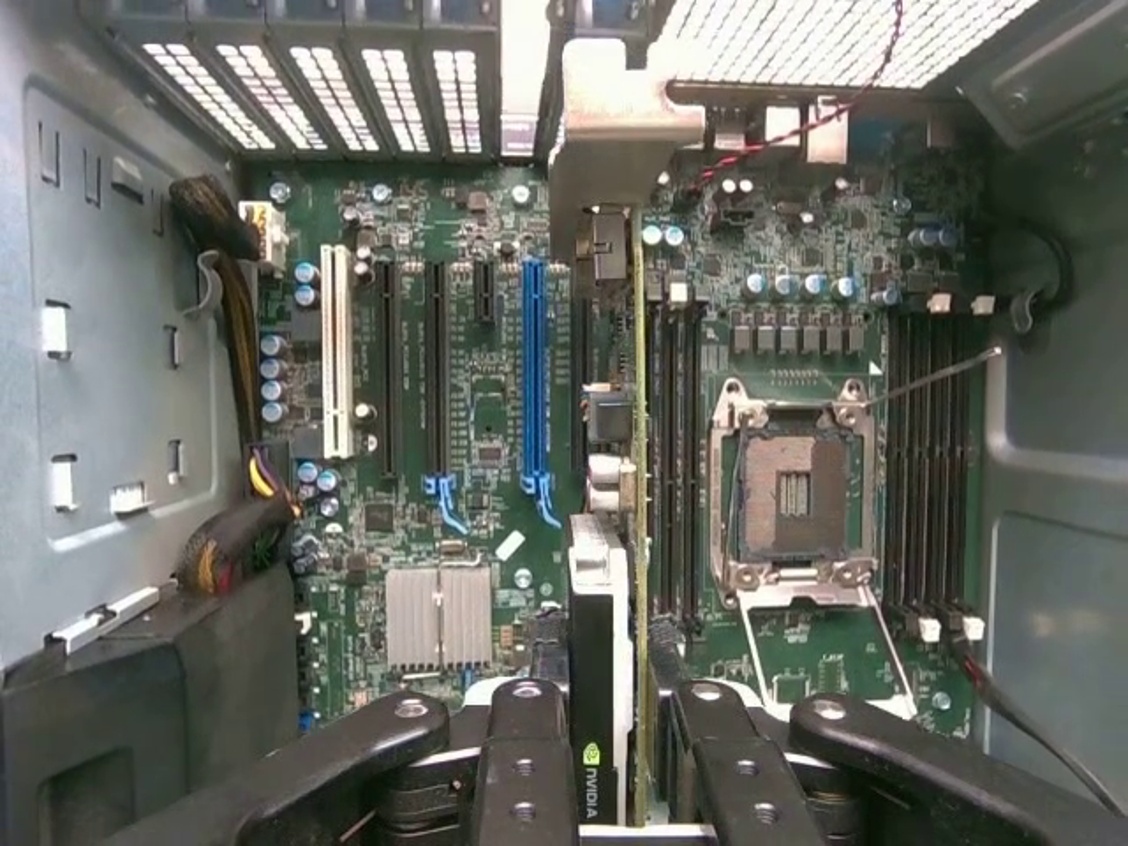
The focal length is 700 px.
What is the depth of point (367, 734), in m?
0.092
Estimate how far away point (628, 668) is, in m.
0.124
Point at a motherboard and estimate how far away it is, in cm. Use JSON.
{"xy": [448, 379], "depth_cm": 29.7}
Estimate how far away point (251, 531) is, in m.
0.230
